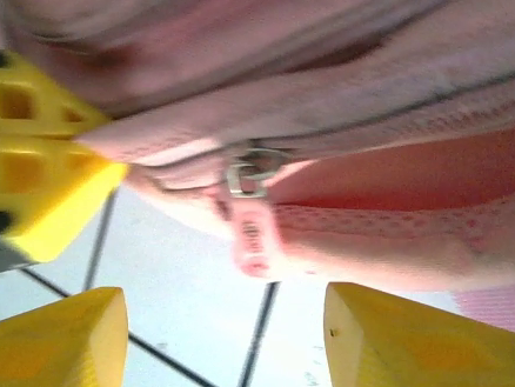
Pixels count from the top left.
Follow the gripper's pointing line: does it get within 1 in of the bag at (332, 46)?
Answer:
No
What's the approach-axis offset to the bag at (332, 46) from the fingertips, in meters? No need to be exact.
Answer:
0.05 m
